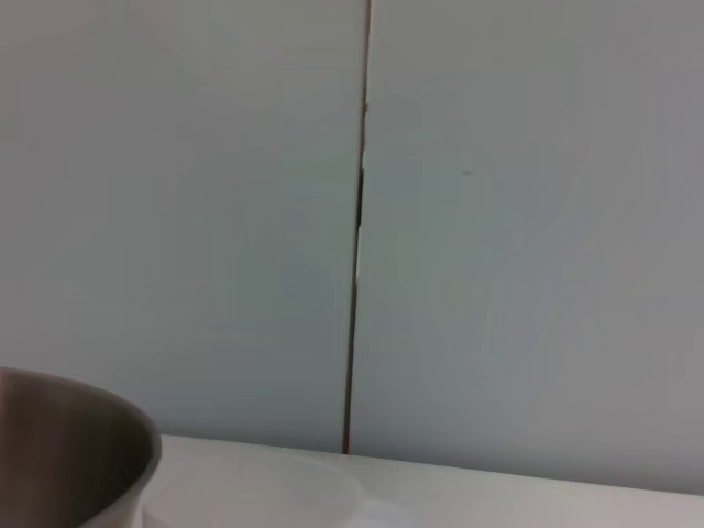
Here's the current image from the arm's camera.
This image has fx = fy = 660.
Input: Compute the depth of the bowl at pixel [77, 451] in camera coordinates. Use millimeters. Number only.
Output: 257
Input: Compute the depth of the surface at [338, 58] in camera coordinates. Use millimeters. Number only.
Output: 469
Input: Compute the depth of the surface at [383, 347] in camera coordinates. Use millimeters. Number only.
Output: 489
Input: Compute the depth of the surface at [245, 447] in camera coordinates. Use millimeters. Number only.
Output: 490
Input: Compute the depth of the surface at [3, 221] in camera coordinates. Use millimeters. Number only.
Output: 498
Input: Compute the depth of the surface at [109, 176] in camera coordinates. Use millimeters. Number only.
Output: 487
